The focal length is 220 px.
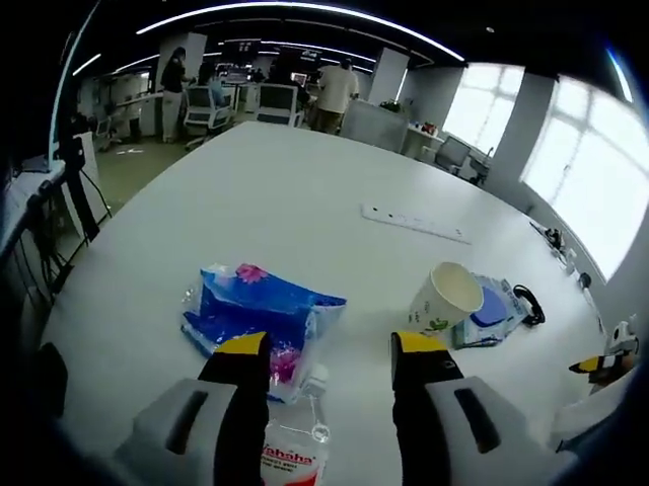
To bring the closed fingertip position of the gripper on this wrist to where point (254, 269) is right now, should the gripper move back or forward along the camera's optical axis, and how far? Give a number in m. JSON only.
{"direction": "forward", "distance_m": 0.066}

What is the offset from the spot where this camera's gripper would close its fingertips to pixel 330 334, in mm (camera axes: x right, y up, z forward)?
(1, -47, 81)

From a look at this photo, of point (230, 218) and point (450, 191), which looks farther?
point (450, 191)

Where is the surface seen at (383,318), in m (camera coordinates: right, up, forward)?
(0.061, -0.092, 0.235)

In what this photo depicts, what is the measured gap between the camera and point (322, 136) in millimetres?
789

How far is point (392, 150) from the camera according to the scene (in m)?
1.416

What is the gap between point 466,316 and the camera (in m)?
0.172

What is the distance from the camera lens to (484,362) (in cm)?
20.1

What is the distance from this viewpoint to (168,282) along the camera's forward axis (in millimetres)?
191

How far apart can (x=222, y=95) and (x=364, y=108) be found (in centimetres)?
184.0

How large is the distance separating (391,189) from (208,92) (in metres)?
2.636

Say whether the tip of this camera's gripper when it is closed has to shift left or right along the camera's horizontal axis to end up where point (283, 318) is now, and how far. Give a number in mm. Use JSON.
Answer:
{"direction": "left", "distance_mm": 30}

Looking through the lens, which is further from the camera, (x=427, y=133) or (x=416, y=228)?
(x=427, y=133)

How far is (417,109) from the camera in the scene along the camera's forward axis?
451.8 cm

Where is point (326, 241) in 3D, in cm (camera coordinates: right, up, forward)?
(-0.8, -0.1, 31.2)

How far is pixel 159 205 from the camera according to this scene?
0.910 ft

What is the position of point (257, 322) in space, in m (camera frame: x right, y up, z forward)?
(-0.057, -0.063, 0.148)

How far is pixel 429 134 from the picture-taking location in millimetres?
2826

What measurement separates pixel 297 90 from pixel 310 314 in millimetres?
2399

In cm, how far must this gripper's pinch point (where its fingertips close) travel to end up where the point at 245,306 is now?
6.9

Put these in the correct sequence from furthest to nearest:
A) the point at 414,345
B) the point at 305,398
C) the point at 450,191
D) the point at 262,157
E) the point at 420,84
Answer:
the point at 420,84
the point at 450,191
the point at 262,157
the point at 305,398
the point at 414,345

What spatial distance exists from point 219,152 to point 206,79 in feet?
8.156

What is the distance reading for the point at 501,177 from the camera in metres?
2.086

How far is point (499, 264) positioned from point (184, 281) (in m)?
0.614

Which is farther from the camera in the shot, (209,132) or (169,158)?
(209,132)

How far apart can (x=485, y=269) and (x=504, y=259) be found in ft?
0.479

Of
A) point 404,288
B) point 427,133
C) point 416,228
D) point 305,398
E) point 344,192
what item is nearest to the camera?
point 305,398
